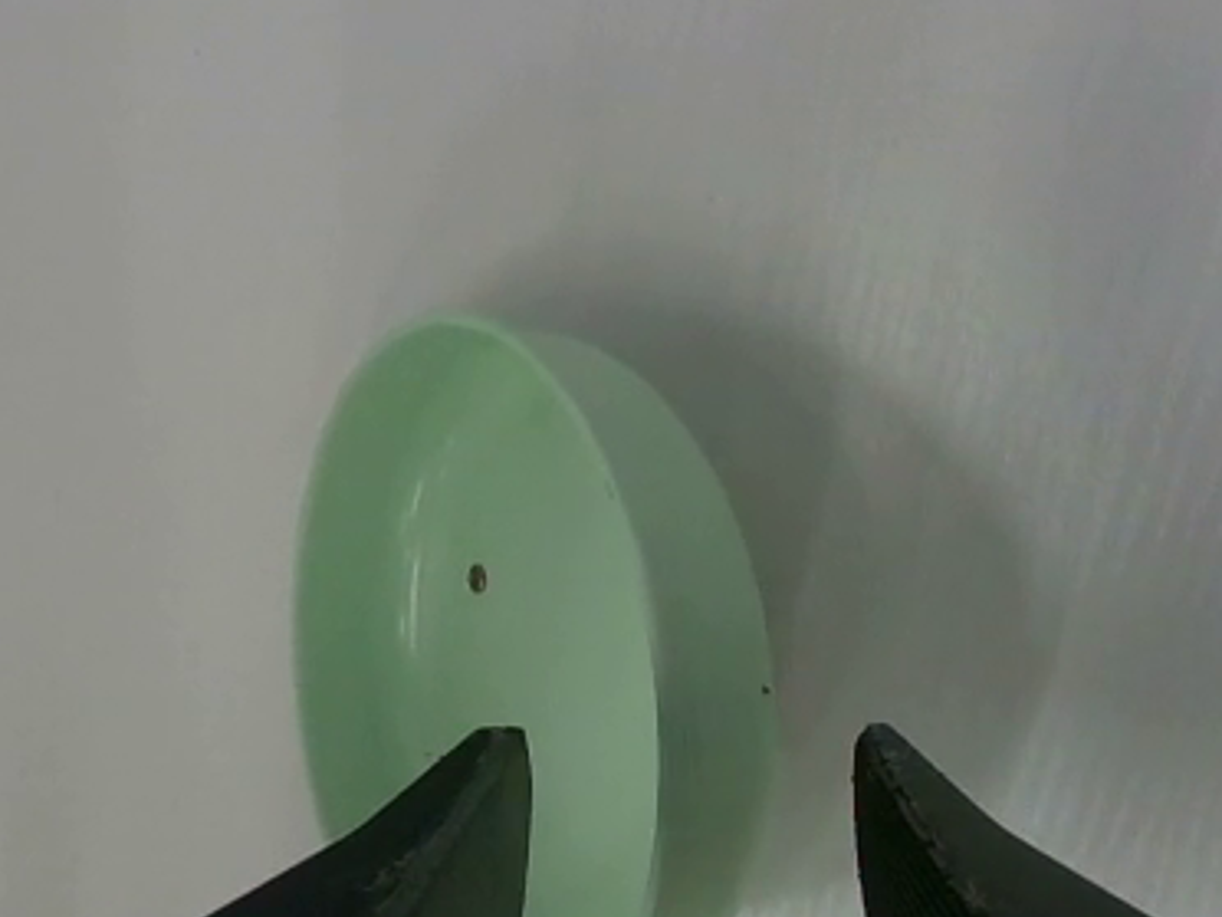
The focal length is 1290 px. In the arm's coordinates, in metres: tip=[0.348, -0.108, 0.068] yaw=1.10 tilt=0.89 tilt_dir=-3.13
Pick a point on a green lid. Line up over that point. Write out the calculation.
Green lid: pixel (520, 543)
Where the gripper would land: (759, 726)
Offset right in the picture ~ -0.062 m
Offset up in the picture ~ 0.019 m
Picture right, in the arm's axes = (cos(yaw), sin(yaw)) = (cos(1.10), sin(1.10)) = (0.454, 0.891)
Picture up, in the arm's axes = (-sin(yaw), cos(yaw)) = (-0.891, 0.454)
Move = offset right * picture right + offset up * picture up = -0.062 * (0.454, 0.891) + 0.019 * (-0.891, 0.454) = (-0.045, -0.047) m
New position = tip + move = (0.348, -0.108) + (-0.045, -0.047) = (0.303, -0.155) m
Length of the move = sqrt((-0.045)**2 + (-0.047)**2) = 0.065 m
Lined up before the move (within 0.02 m)? 0.065 >= 0.02, so no
